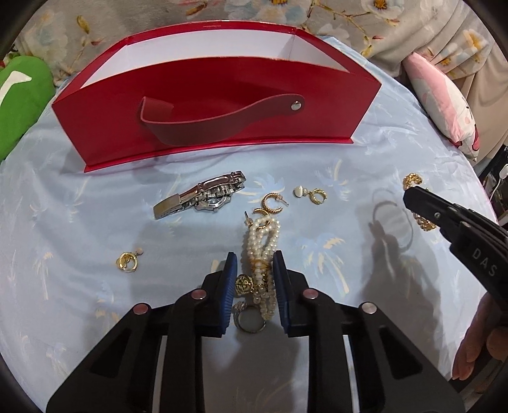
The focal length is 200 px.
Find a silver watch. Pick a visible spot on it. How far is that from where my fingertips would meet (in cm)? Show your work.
Where the fingertips would meet: pixel (253, 257), depth ~ 13.1 cm
Silver watch: pixel (206, 194), depth ~ 14.8 cm
Ahead = object depth - fingertip depth = 14.8 - 13.1 = 1.7 cm
Right of the fingertips ~ -3.7 cm
Down from the fingertips ~ -4.4 cm
Straight-line distance = sqrt(ahead**2 + right**2 + down**2) = sqrt(1.7**2 + (-3.7)**2 + (-4.4)**2) = 6.0 cm
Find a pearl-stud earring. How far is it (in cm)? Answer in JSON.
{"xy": [313, 194], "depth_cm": 16.9}
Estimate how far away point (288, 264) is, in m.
0.137
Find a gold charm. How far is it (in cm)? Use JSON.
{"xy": [242, 283], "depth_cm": 12.2}
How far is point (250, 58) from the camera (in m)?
0.115
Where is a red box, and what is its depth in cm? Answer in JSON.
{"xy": [222, 127], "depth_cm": 13.2}
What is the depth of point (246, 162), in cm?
18.0
